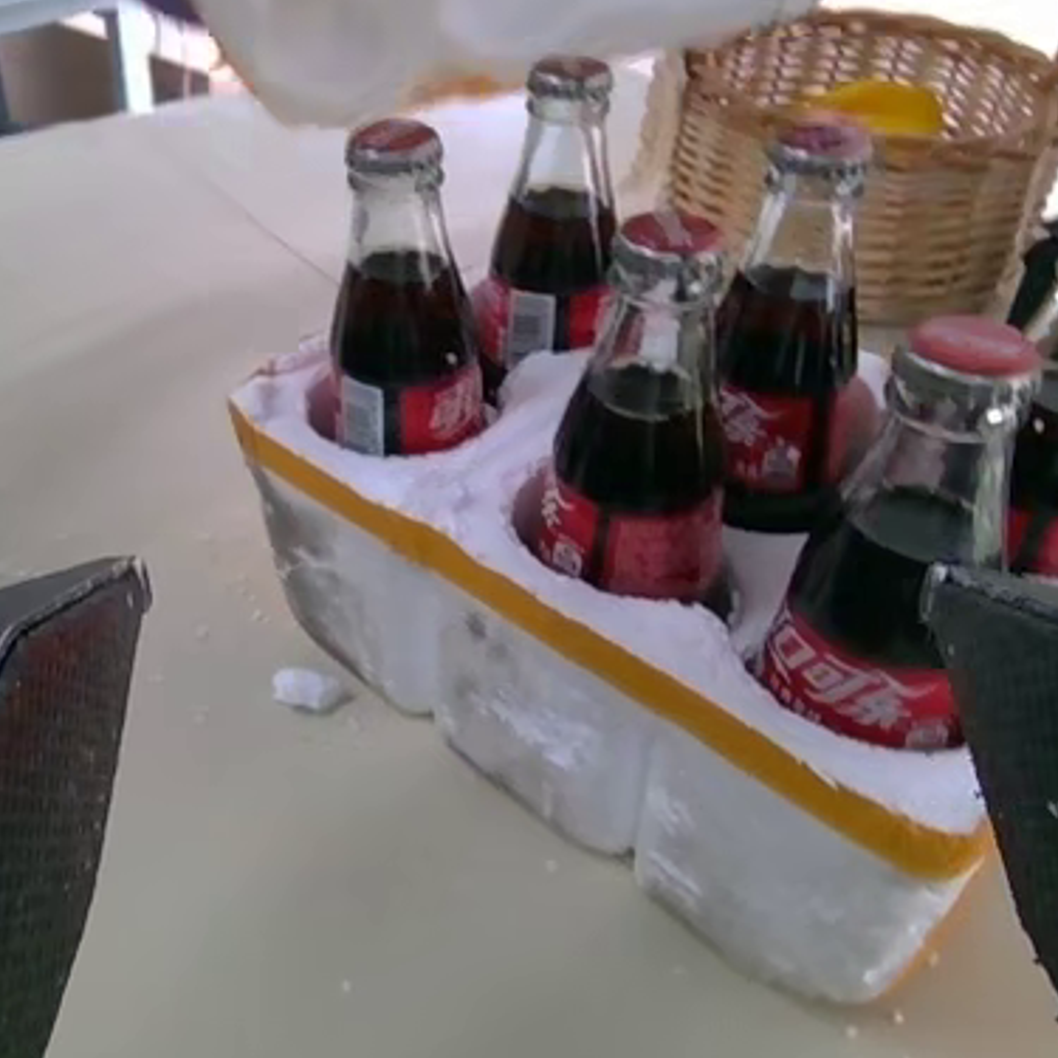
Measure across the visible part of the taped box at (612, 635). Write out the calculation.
Real size ≈ 24.6 cm
Endpoints: (285, 356), (943, 918)
Apparent size = √((943 − 285)² + (918 − 356)²) = 865 px
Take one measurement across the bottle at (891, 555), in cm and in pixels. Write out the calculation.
Real size ≈ 9.3 cm
Endpoints: (847, 734), (951, 318)
Apparent size = √((951 − 847)² + (734 − 318)²) = 429 px
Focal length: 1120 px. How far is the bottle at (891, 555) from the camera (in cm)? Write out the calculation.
Depth = focal length × real size ÷ apparent size = 1120 × 9.3 ÷ 429 = 24.3 cm
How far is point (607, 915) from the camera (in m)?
0.330
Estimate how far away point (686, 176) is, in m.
0.598
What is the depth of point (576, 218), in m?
0.371
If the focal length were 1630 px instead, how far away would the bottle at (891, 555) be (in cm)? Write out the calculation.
Depth = focal length × real size ÷ apparent size = 1630 × 9.3 ÷ 429 = 35.3 cm
